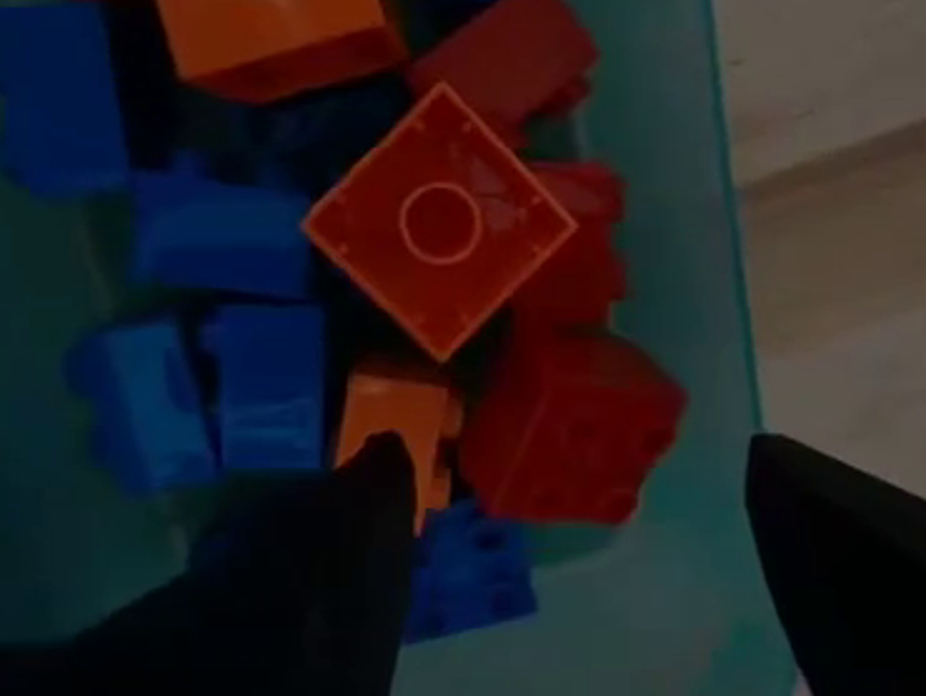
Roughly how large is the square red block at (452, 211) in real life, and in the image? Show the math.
Real size ≈ 3.2 cm
Edge pixels: (369, 296), (514, 150)
Size in pixels = √((514 − 369)² + (296 − 150)²) = 206 px
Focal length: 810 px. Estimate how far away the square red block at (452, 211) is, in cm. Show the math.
Distance = focal length × real size / size in pixels = 810 × 3.2 / 206 = 12.6 cm
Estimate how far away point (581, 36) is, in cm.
14.7
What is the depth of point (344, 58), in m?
0.132
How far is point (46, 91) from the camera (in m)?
0.137
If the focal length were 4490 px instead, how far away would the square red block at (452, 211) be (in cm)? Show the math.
Distance = focal length × real size / size in pixels = 4490 × 3.2 / 206 = 69.7 cm
